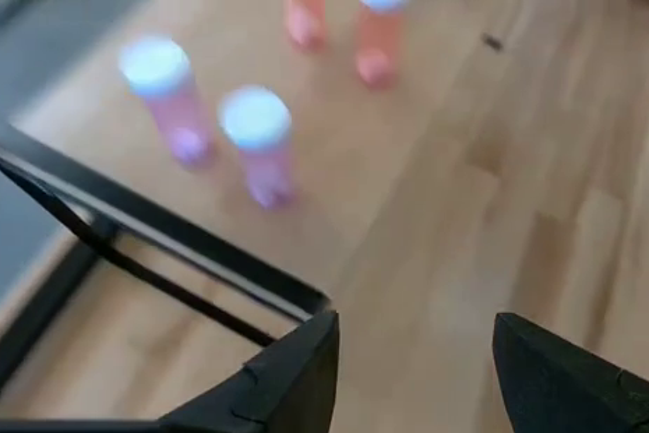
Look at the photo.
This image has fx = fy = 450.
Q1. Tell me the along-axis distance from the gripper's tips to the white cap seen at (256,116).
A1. roughly 10 centimeters

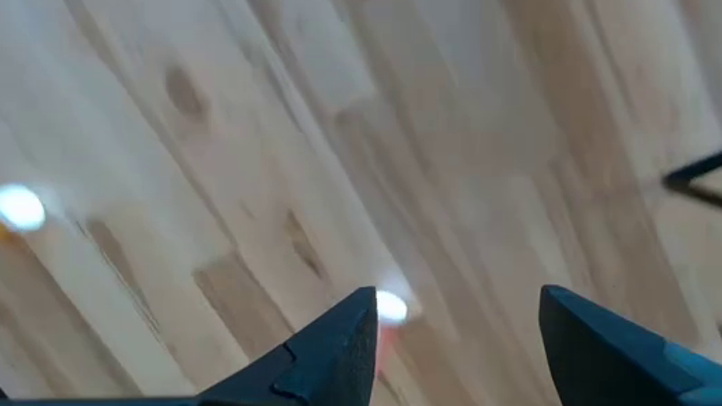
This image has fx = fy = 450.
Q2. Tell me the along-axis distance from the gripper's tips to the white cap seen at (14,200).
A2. roughly 17 centimeters

